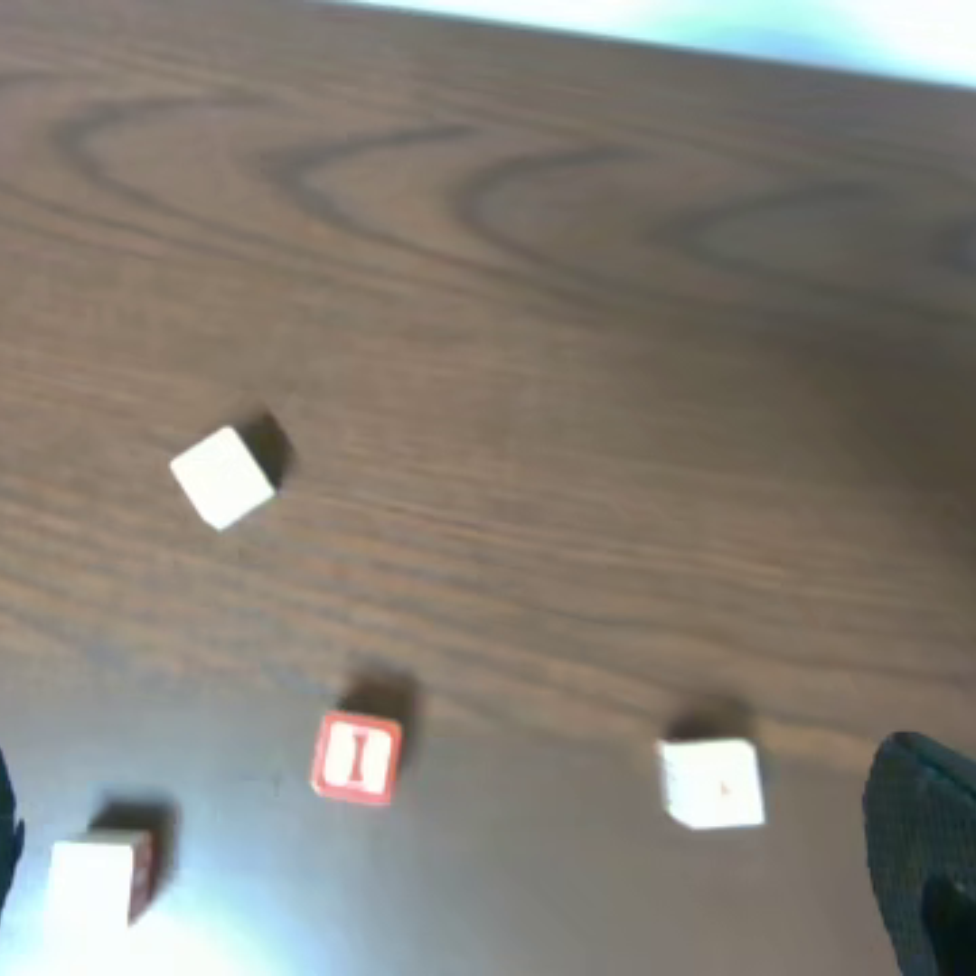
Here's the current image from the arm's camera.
the cube at <714, 795> distance from viewpoint (m): 0.345
the red-edged block at <359, 749> distance from viewpoint (m): 0.346
left/right shift for the red-edged block at <359, 749> (m): left by 0.027
end effector lateral offset to the cube at <714, 795> (m): right by 0.112
